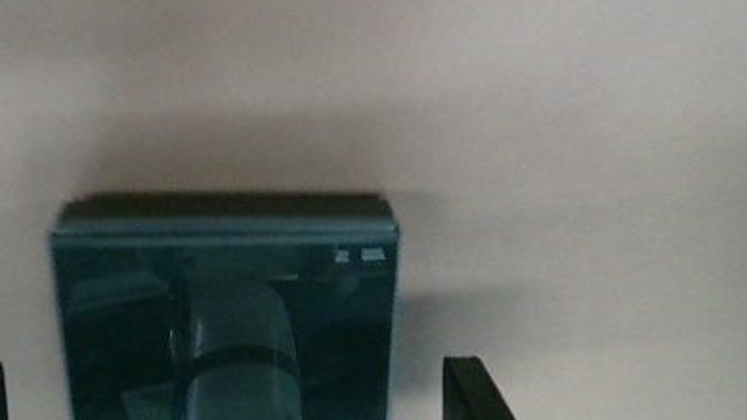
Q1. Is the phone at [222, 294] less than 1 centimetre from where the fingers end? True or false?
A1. False.

